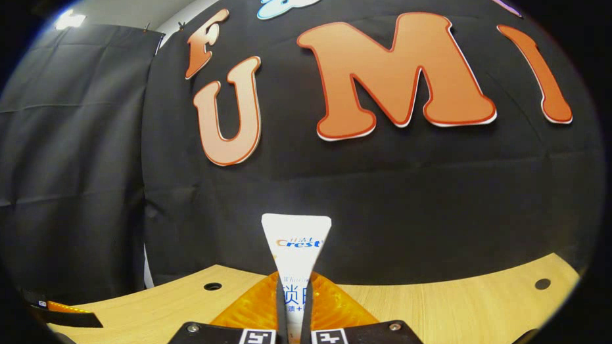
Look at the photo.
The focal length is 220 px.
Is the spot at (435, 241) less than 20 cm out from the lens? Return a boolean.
False
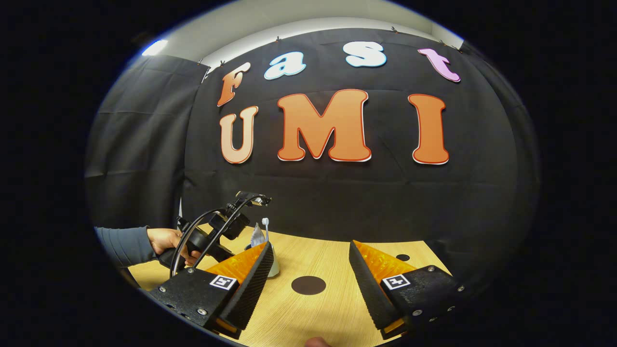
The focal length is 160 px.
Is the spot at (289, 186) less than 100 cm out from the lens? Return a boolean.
True
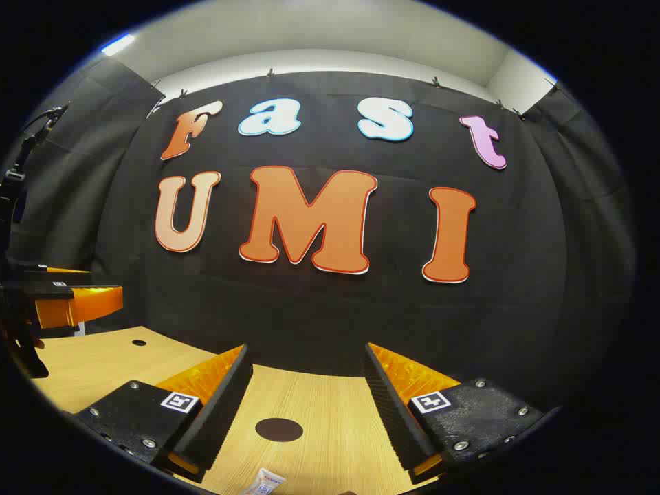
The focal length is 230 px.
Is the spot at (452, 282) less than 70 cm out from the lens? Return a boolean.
True
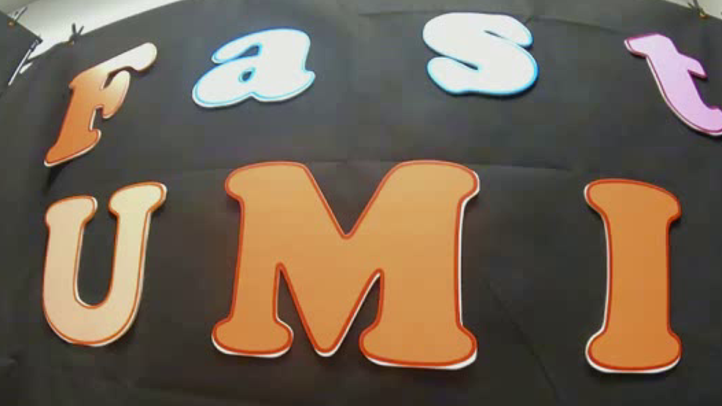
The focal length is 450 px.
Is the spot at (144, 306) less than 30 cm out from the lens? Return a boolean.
False
